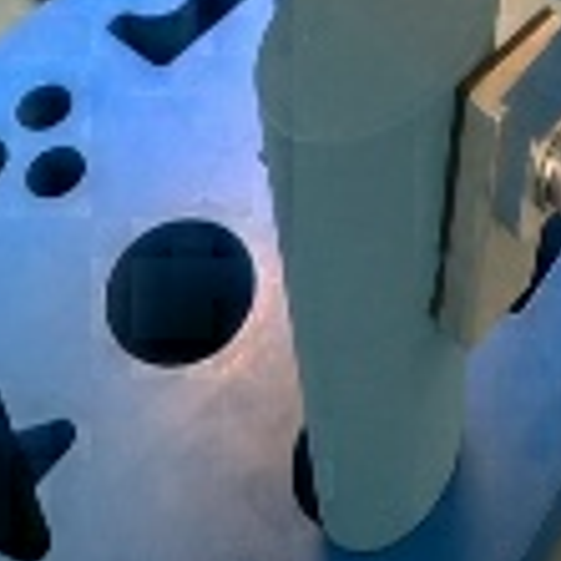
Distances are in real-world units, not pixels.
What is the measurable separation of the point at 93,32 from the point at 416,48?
210mm

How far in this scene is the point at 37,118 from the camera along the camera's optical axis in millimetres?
290

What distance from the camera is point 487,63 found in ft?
0.375

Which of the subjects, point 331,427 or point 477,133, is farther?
point 331,427

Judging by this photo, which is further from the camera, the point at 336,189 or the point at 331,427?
the point at 331,427

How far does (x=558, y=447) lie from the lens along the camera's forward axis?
197 mm

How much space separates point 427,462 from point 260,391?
0.188ft

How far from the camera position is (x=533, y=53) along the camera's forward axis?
0.109 m

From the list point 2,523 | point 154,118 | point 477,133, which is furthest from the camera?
point 154,118

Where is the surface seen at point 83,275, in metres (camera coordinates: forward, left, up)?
(0.240, 0.057, 0.001)

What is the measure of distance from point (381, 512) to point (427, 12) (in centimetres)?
8.8

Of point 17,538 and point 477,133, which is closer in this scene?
point 477,133

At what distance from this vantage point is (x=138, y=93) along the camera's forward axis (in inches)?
11.15

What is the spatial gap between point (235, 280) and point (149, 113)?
0.184ft

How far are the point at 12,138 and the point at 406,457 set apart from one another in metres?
0.171

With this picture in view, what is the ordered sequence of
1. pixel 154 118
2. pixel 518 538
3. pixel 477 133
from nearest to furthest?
pixel 477 133, pixel 518 538, pixel 154 118

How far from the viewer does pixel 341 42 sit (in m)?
0.119

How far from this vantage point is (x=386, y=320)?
0.133 metres

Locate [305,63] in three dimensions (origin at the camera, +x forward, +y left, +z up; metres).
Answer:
(0.118, -0.004, 0.023)

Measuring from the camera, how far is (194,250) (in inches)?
10.03

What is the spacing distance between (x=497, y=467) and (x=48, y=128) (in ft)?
0.601

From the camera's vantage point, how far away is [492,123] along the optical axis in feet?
0.355

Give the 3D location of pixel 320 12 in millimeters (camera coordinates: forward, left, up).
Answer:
(123, -6, 30)
